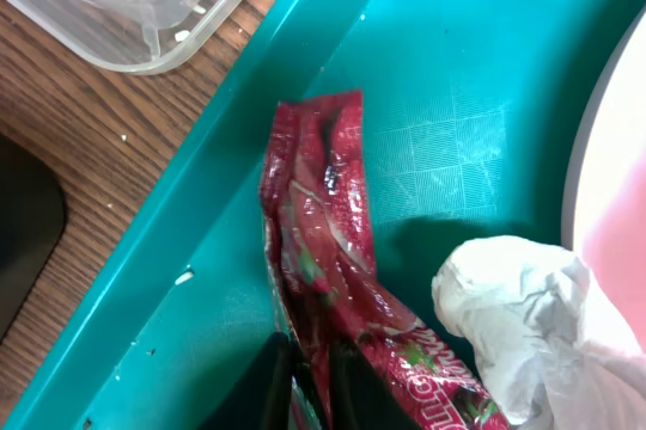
Q: Should you shift left or right to be lined up with the pink bowl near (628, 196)?
A: right
Q: Point the gripper at the pink bowl: going by the camera picture, up or down?
A: up
Q: Tool tip moves 3.6 cm along its heading. Still short of the pink bowl afterwards? Answer yes or no.
A: no
